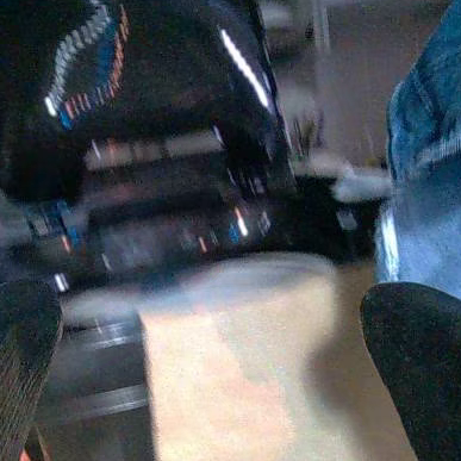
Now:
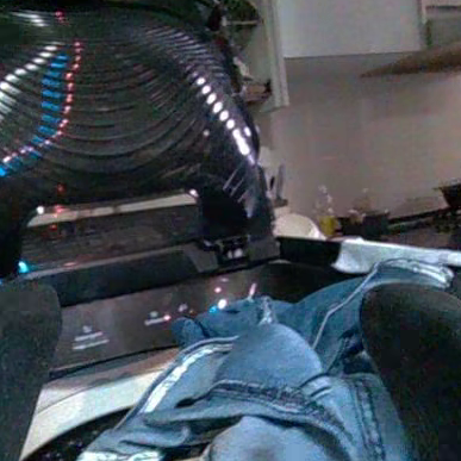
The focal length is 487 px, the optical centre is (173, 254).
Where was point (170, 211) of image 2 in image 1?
[202, 149]
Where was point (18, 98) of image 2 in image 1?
[77, 59]
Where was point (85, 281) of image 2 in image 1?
[133, 208]
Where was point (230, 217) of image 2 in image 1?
[253, 154]
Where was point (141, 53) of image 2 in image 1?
[175, 15]
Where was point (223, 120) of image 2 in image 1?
[246, 71]
